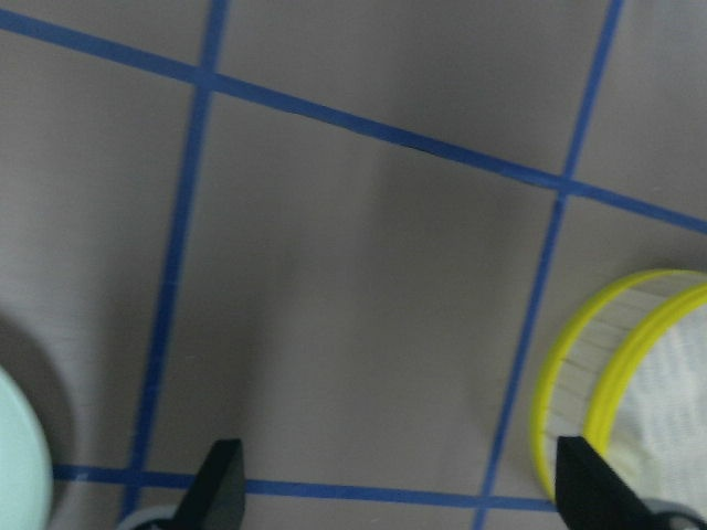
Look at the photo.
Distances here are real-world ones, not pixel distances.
Prompt: The spot at pixel (266, 434) is how far from the spot at pixel (235, 154)? Tell me briefly.
Response: About 17.6 cm apart.

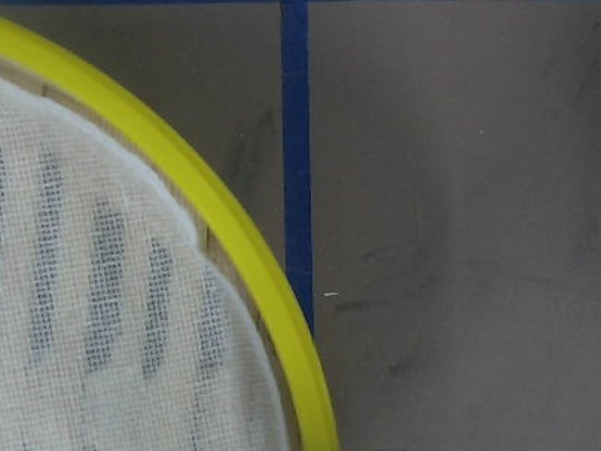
Prompt: The spot at pixel (305, 332) is how far from the spot at pixel (389, 285)? Tell me briefly.
Response: About 12.1 cm apart.

